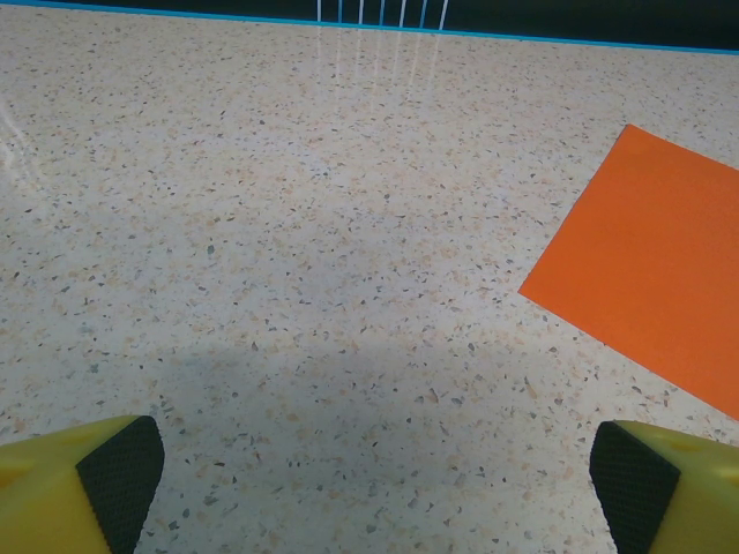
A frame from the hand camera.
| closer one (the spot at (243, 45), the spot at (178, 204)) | The spot at (178, 204). |
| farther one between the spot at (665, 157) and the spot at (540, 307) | The spot at (665, 157). |
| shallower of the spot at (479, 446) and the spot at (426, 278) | The spot at (479, 446). |
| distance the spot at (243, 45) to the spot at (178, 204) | 18 cm. |
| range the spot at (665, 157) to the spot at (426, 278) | 20 cm. |
